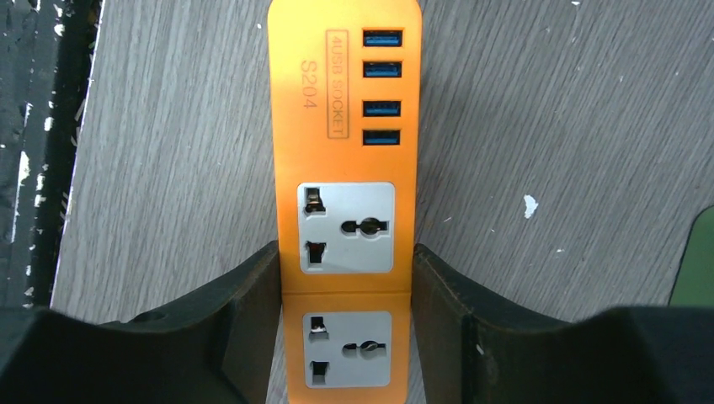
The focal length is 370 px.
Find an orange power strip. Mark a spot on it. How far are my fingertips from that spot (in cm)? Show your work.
Where the fingertips would meet: at (345, 250), depth ≈ 14.9 cm
Orange power strip: at (345, 42), depth ≈ 11.3 cm
Ahead = object depth - fingertip depth = 11.3 - 14.9 = -3.6 cm
Right of the fingertips ≈ 0.1 cm
Down from the fingertips ≈ -6.9 cm
Total distance = √(ahead² + right² + down²) = √((-3.6)² + 0.1² + (-6.9)²) = 7.8 cm
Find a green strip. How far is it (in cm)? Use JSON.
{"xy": [692, 290], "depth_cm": 16.6}
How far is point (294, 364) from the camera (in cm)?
14.1
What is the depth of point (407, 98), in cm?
11.8
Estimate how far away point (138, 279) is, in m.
0.163
